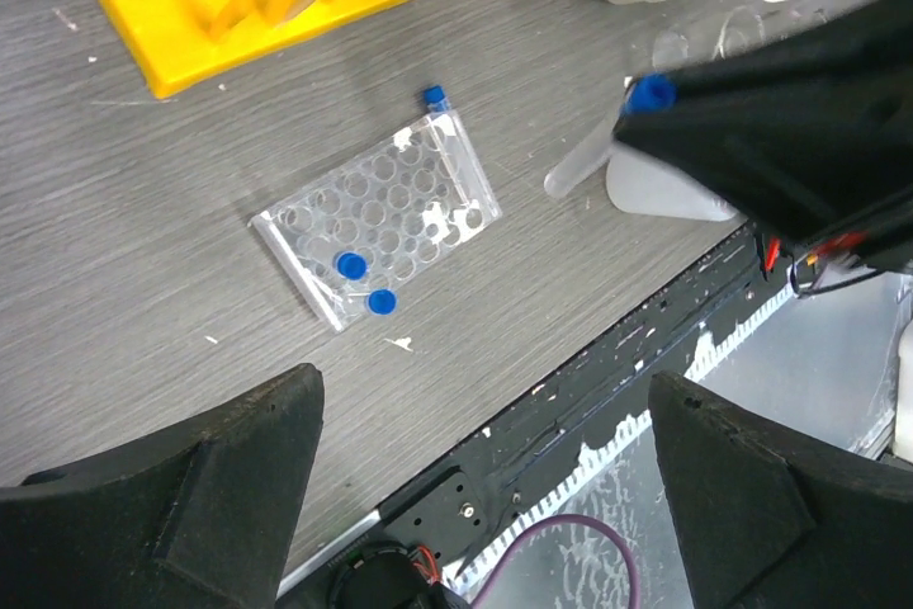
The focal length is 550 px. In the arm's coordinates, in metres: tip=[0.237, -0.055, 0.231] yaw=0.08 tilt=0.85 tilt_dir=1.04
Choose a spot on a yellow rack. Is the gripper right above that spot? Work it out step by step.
Yellow rack: pixel (192, 38)
Where the gripper would land: (293, 275)
Gap right in the picture ≈ -0.042 m
Gap up in the picture ≈ 0.122 m
Picture right, in the arm's axes = (cos(yaw), sin(yaw)) = (cos(0.08), sin(0.08)) = (0.997, 0.080)
Picture up, in the arm's axes = (-sin(yaw), cos(yaw)) = (-0.080, 0.997)
Move = gap right × picture right + gap up × picture up = -0.042 × (0.997, 0.080) + 0.122 × (-0.080, 0.997) = (-0.052, 0.118) m
Target = tip + move = (0.237, -0.055) + (-0.052, 0.118) = (0.185, 0.063) m
Length of the move = √((-0.052)² + 0.118²) = 0.129 m
Lined up (within 0.02 m)? 0.129 ≥ 0.02, so no
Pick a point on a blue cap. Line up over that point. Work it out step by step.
Blue cap: pixel (383, 298)
Where the gripper would land: (293, 275)
Gap right in the picture ≈ 0.027 m
Gap up in the picture ≈ -0.004 m
Picture right, in the arm's axes = (cos(yaw), sin(yaw)) = (cos(0.08), sin(0.08)) = (0.997, 0.080)
Picture up, in the arm's axes = (-sin(yaw), cos(yaw)) = (-0.080, 0.997)
Move = gap right × picture right + gap up × picture up = 0.027 × (0.997, 0.080) + (-0.004) × (-0.080, 0.997) = (0.027, -0.002) m
Target = tip + move = (0.237, -0.055) + (0.027, -0.002) = (0.264, -0.057) m
Length of the move = √(0.027² + (-0.002)²) = 0.027 m
Lined up before the move (within 0.02 m)? 0.027 ≥ 0.02, so no
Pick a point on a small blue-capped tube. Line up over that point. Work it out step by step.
Small blue-capped tube: pixel (435, 100)
Where the gripper would land: (293, 275)
Gap right in the picture ≈ 0.095 m
Gap up in the picture ≈ 0.105 m
Picture right, in the arm's axes = (cos(yaw), sin(yaw)) = (cos(0.08), sin(0.08)) = (0.997, 0.080)
Picture up, in the arm's axes = (-sin(yaw), cos(yaw)) = (-0.080, 0.997)
Move = gap right × picture right + gap up × picture up = 0.095 × (0.997, 0.080) + 0.105 × (-0.080, 0.997) = (0.086, 0.112) m
Target = tip + move = (0.237, -0.055) + (0.086, 0.112) = (0.323, 0.057) m
Length of the move = √(0.086² + 0.112²) = 0.141 m
Lined up before the move (within 0.02 m)? 0.141 ≥ 0.02, so no
